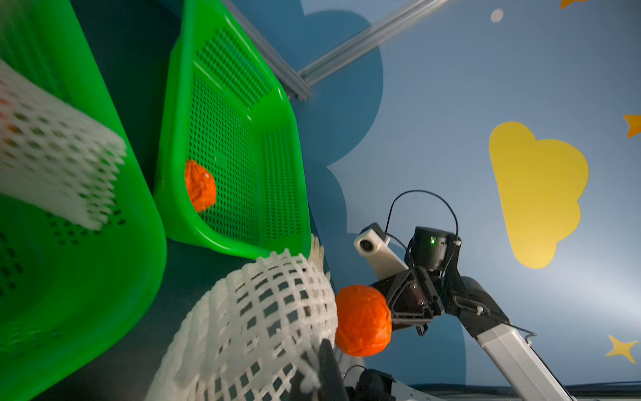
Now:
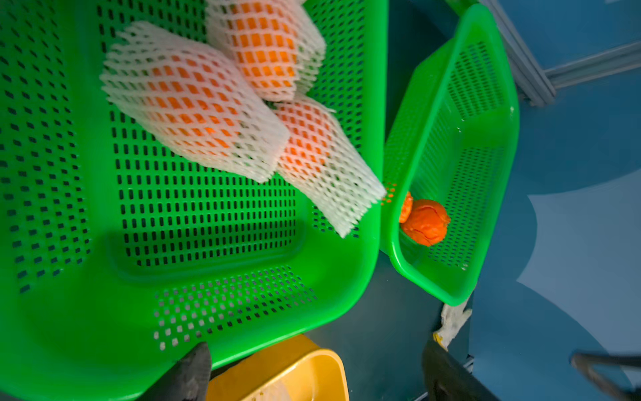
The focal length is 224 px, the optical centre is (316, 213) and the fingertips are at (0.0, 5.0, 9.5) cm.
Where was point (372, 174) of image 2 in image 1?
[84, 117]
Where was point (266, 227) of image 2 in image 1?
out of view
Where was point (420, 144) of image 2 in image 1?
[179, 111]
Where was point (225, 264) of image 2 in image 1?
out of view
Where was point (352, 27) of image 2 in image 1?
out of view
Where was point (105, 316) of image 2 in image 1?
out of view
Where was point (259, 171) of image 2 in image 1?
out of view
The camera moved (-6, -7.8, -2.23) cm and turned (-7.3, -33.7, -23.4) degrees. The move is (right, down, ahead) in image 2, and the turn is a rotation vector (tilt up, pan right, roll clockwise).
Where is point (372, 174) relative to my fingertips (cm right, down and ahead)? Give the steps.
Match in image 1: (84, 117)
Lens distortion: small
With the camera's turn undone = (84, 117) rotated by (7.3, 33.7, 23.4) degrees = (303, 68)
Shift in y = 68 - 174 = -106 px
Pixels from centre = 68 - 213 = -145 px
Depth = (focal length × move down - pixels from centre × move ahead) / shift = (224 × (-7.8) - (-145) × (-2.23)) / (-106) = (-1747.2 - 323.35) / (-106) = -2070.55 / (-106) = 19.5 cm
Right of the camera ≈ 4.8 cm
Down from the camera ≈ -3.1 cm
Offset = (right, down, depth) - fingertips = (4.8, -3.1, 19.5) - (0.0, 5.0, 9.5) = (4.8, -8.1, 10.0) cm
If I closed now, would that point be between the fingertips? no
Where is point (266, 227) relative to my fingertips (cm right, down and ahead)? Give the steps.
Match in image 1: out of view, so can't triangulate
Depth by eye ≈ 26.2 cm
Right of the camera = (x - centre x) × depth / focal length = (266 - 316) × 26.2 / 224 = -5.8 cm
Down from the camera = (y - centre y) × depth / focal length = (227 - 213) × 26.2 / 224 = 1.6 cm
Offset = (right, down, depth) - fingertips = (-5.8, 1.6, 26.2) - (0.0, 5.0, 9.5) = (-5.8, -3.4, 16.7) cm
If I closed now, would that point be between the fingertips? no
